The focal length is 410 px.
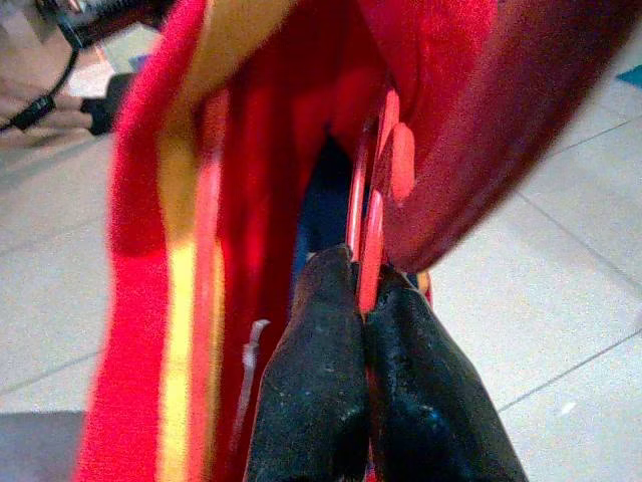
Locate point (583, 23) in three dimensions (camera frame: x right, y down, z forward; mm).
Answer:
(32, -26, 49)

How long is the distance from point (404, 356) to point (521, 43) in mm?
47

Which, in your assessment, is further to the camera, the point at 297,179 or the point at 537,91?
the point at 297,179

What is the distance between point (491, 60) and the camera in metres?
0.055

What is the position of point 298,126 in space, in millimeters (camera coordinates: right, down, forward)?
(-8, -42, 152)

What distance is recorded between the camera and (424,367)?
60mm

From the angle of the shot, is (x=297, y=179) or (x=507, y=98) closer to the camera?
(x=507, y=98)

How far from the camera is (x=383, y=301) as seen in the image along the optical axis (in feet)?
0.234

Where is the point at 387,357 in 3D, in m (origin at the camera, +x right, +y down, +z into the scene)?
(0.010, 0.019, 0.063)

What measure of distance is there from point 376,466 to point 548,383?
2.977 feet

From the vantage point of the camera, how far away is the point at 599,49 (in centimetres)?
5.0

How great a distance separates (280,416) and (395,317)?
2.4 cm

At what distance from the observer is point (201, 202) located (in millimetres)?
107

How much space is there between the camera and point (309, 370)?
60mm

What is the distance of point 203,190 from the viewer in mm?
107

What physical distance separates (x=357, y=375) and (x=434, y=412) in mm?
12

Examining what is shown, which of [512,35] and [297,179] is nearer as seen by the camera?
[512,35]

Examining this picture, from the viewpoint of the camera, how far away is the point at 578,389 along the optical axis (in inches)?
31.14

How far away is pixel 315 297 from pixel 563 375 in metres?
0.926

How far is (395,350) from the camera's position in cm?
6.3

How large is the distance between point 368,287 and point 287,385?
0.94 inches
